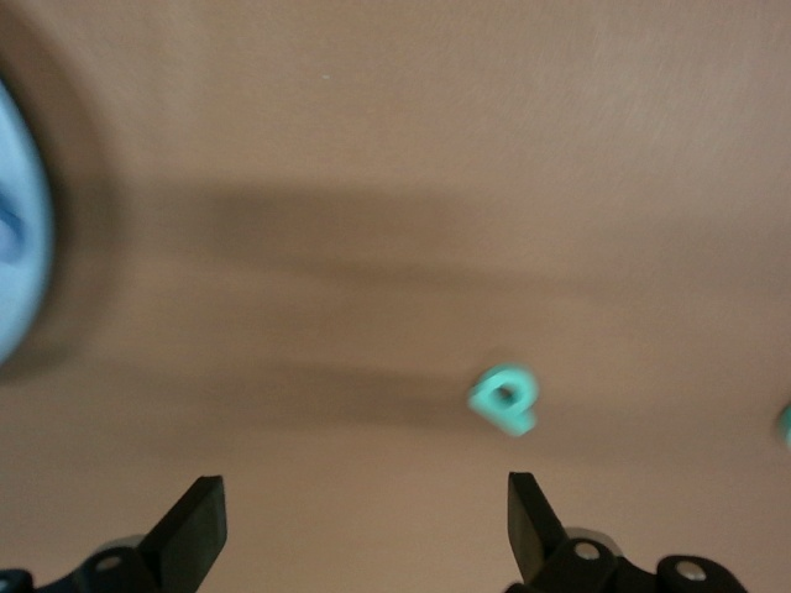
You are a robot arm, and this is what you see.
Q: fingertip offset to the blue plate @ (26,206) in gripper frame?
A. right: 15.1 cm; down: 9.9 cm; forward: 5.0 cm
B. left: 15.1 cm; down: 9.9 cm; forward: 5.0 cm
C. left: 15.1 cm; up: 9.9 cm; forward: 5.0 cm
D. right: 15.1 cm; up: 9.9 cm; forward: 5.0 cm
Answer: C
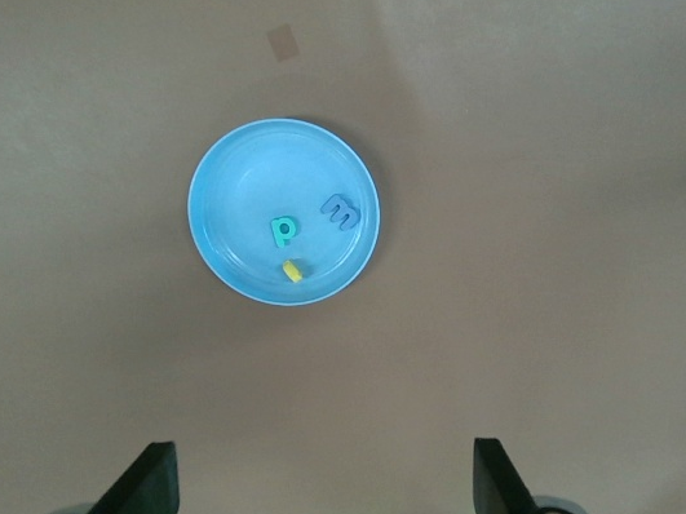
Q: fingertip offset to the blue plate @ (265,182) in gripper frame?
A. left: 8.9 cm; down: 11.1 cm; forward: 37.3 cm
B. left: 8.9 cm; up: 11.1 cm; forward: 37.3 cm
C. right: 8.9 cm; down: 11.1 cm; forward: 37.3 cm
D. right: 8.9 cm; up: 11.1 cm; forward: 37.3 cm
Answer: B
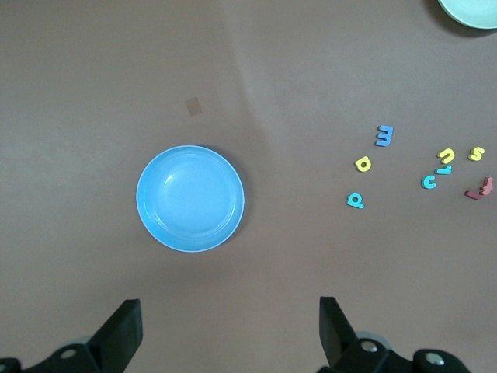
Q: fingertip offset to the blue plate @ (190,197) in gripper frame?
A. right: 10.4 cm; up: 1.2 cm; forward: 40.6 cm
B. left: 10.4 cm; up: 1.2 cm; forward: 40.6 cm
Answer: B
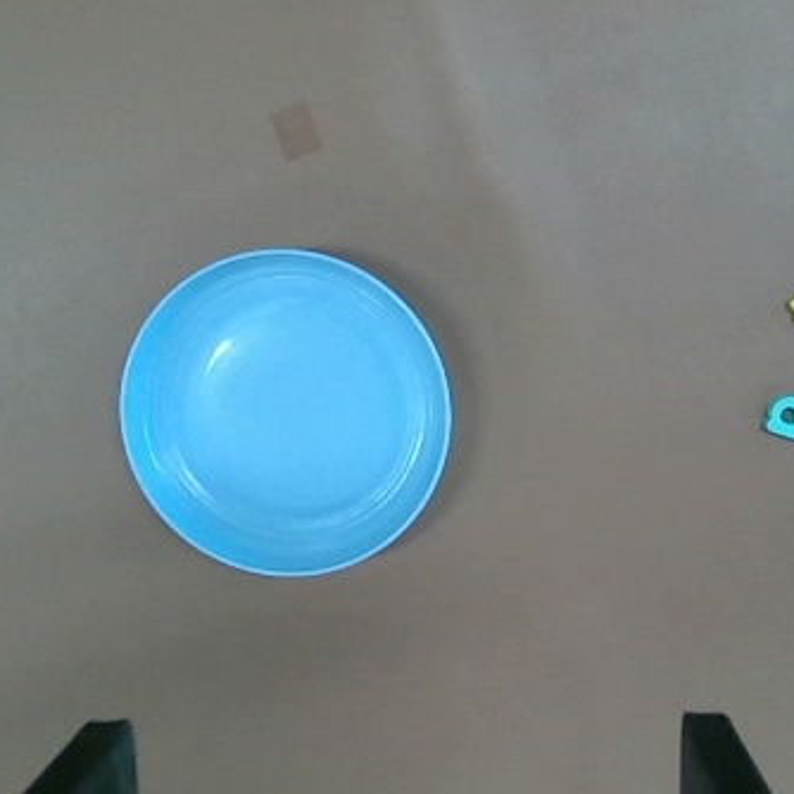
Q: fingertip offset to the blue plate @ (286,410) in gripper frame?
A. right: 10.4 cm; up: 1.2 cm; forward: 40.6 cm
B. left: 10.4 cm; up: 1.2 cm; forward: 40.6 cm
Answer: B
